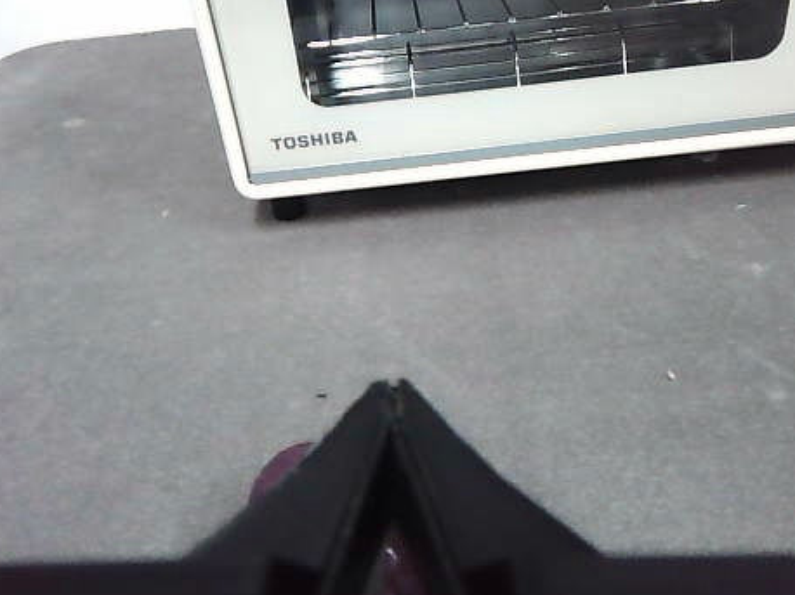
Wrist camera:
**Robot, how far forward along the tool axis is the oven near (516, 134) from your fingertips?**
0.275 m

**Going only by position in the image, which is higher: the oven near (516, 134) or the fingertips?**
the oven near (516, 134)

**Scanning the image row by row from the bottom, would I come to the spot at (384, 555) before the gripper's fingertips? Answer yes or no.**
yes

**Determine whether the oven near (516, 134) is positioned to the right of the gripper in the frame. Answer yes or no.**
yes

